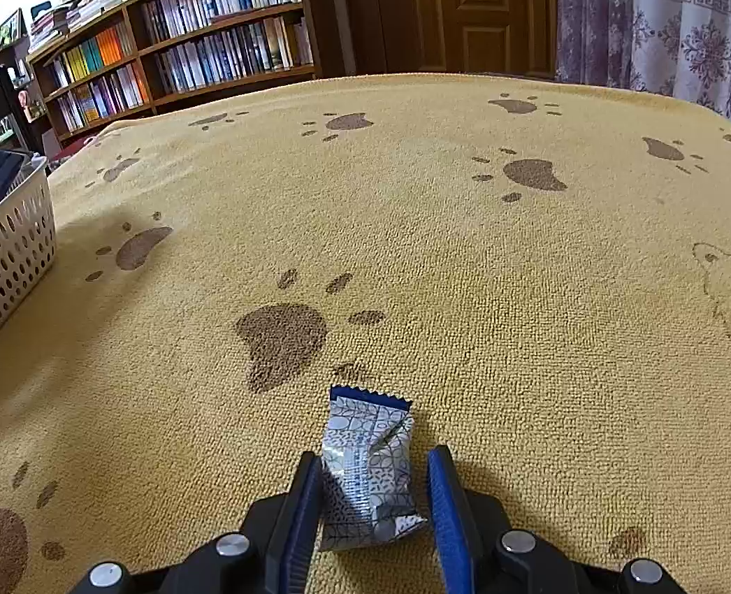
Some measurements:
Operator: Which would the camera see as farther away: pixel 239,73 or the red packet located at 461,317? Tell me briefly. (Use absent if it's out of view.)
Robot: absent
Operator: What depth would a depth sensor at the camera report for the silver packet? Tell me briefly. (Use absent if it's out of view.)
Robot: In camera coordinates, the silver packet has a depth of 111 millimeters.
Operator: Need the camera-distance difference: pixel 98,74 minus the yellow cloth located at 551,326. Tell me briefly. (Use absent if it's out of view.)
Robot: The extra depth of pixel 98,74 over the yellow cloth located at 551,326 is 1411 millimeters.
